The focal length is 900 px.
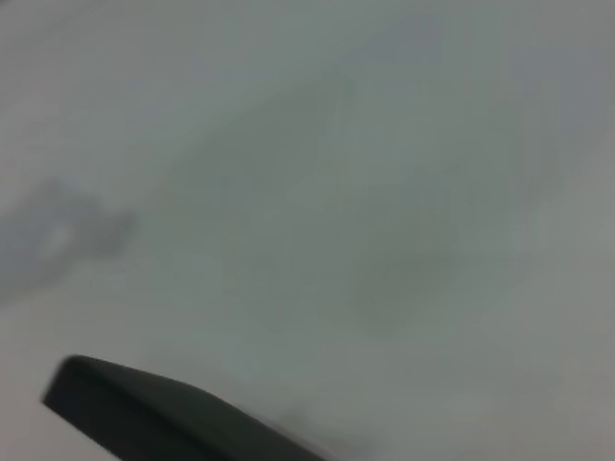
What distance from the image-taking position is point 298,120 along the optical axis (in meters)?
0.460

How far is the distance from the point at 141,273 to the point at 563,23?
0.236 m

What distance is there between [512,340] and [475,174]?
0.093 m

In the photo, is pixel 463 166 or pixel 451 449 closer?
pixel 451 449

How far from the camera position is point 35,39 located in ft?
2.020

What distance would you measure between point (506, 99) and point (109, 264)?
0.200 meters

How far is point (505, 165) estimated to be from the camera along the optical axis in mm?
387

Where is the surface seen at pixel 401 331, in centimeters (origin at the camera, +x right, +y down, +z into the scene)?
(3.6, 3.8, 34.1)

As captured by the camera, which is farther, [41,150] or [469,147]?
[41,150]

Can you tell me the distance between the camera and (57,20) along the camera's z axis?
24.60 inches

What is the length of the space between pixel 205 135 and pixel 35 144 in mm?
114

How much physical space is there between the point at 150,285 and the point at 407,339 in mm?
131

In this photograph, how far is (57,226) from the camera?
46.6 cm

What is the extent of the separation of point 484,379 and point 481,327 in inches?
0.92

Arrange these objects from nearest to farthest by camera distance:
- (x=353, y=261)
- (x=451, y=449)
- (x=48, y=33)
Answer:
(x=451, y=449) → (x=353, y=261) → (x=48, y=33)

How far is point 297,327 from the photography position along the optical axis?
0.361 m

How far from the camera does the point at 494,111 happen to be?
0.414m

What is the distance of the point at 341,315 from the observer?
35.7cm

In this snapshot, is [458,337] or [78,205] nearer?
[458,337]

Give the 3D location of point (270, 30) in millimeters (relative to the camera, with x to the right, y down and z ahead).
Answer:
(-21, -115, 525)

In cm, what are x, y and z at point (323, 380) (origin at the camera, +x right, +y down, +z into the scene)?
(0.6, 5.6, 33.7)

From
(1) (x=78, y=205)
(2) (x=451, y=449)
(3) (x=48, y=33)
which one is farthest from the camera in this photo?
(3) (x=48, y=33)

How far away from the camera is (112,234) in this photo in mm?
446
